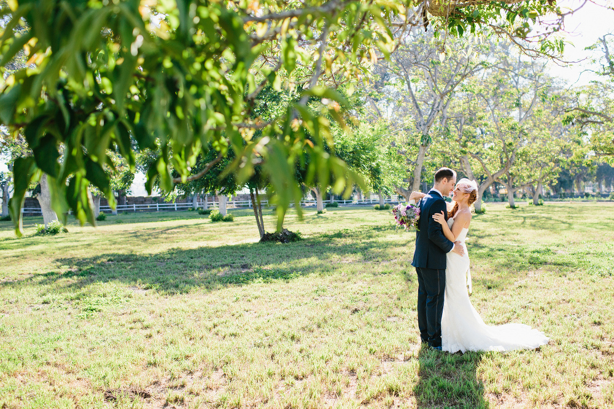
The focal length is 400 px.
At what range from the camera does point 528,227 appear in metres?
18.0

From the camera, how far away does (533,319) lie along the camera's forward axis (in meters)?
5.39

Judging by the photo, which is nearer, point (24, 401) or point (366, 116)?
point (24, 401)

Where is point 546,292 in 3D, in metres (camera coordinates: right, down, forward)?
(4.13, 1.51, 6.83)

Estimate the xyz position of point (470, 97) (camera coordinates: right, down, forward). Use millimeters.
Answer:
(10183, -6693, 24703)

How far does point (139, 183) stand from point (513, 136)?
3771 centimetres

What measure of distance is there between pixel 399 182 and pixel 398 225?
1359cm

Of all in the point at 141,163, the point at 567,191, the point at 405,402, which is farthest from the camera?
the point at 567,191

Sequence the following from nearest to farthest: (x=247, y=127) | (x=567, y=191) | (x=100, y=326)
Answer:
(x=247, y=127), (x=100, y=326), (x=567, y=191)

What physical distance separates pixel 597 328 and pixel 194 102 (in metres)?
5.90

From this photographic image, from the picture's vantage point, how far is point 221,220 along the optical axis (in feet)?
83.8

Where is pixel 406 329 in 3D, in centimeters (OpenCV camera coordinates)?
(130, 162, 514)

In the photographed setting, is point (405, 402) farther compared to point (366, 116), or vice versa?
point (366, 116)

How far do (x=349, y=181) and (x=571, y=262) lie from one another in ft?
34.2

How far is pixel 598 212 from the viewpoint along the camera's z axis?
89.2ft

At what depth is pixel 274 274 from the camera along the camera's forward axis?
8.63 meters

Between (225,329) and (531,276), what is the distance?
6.28m

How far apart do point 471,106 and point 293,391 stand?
23.3 meters

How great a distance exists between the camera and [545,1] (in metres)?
4.59

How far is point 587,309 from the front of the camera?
5.79 m

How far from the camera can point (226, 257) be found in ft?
36.3

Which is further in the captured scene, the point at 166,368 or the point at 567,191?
the point at 567,191

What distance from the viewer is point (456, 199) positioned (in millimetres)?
4551
